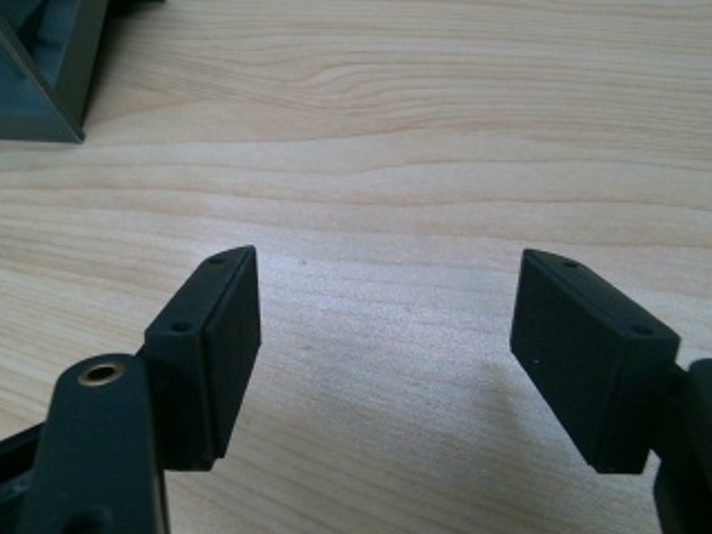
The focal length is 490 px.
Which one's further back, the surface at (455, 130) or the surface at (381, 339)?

The surface at (455, 130)

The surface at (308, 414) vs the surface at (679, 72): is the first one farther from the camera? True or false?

False

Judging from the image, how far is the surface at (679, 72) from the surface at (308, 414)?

17cm

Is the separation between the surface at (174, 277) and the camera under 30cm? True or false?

True

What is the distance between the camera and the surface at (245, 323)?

9cm

